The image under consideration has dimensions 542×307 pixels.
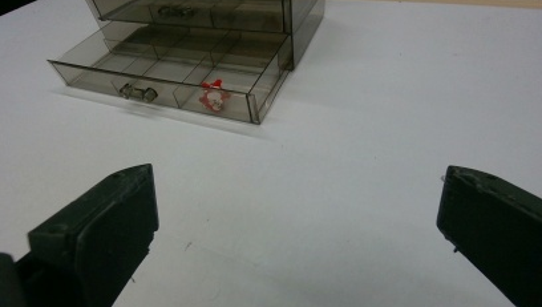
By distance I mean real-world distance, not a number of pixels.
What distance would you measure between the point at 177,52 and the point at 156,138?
13.6 cm

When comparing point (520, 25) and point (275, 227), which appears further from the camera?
point (520, 25)

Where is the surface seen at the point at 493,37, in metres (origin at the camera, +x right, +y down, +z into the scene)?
(0.227, -0.118, 0.294)

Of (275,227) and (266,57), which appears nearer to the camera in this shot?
(275,227)

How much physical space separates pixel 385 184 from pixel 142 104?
22.2cm

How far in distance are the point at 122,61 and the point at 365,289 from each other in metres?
0.332

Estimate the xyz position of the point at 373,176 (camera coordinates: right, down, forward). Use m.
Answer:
(0.068, 0.015, 0.191)

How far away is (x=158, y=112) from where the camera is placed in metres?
0.260

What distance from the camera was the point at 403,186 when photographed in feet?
0.601

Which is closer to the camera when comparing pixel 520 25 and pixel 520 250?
pixel 520 250

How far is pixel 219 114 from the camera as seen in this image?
244 mm

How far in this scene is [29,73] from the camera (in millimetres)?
333

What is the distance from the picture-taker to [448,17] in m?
0.332

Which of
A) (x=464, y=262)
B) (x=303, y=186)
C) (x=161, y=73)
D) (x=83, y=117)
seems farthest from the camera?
(x=161, y=73)

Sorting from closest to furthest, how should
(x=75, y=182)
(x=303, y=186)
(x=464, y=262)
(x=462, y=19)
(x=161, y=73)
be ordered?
(x=464, y=262), (x=303, y=186), (x=75, y=182), (x=161, y=73), (x=462, y=19)

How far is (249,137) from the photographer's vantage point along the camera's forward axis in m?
0.227

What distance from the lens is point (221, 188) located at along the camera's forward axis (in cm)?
19.6

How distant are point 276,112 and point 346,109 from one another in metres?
0.057

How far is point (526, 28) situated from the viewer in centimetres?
30.0

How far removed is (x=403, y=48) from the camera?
0.975 ft

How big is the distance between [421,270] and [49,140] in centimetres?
29.5

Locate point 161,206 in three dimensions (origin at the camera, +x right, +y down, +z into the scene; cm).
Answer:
(-7.2, 3.5, 18.9)

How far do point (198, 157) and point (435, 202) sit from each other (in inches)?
6.37
